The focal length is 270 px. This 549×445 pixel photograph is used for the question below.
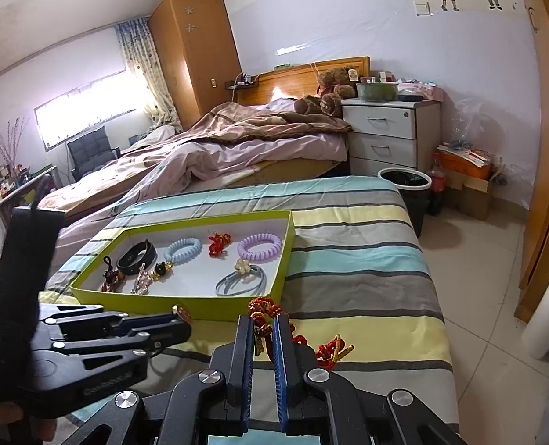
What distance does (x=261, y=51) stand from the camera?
2126 millimetres

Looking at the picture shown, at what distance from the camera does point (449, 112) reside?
3.835ft

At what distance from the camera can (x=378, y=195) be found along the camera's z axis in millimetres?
399

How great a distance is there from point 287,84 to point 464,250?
1.732m

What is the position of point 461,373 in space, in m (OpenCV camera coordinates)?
(0.535, 0.397, 0.531)

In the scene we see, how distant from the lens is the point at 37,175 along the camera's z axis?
72.67 inches

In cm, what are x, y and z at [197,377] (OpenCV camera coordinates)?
(-2.3, 4.7, 7.1)

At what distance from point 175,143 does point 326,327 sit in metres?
2.009

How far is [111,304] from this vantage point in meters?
0.258

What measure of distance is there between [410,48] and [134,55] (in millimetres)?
2669

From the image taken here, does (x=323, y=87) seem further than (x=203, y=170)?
Yes

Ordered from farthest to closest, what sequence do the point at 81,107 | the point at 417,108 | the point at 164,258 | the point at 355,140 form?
the point at 81,107 → the point at 355,140 → the point at 417,108 → the point at 164,258

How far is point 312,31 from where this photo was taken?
5.461ft

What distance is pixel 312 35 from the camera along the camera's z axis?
1684mm

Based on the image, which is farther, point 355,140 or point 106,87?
point 106,87

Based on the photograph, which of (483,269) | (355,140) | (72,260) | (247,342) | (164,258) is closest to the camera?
(247,342)

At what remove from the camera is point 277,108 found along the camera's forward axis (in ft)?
6.038

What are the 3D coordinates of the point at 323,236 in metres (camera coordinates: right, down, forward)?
(0.060, 0.016, 0.326)

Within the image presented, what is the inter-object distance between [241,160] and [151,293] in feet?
2.840

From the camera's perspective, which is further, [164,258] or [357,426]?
[164,258]

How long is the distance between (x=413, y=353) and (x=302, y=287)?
0.123m

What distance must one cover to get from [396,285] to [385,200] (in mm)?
186

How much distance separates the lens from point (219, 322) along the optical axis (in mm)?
232
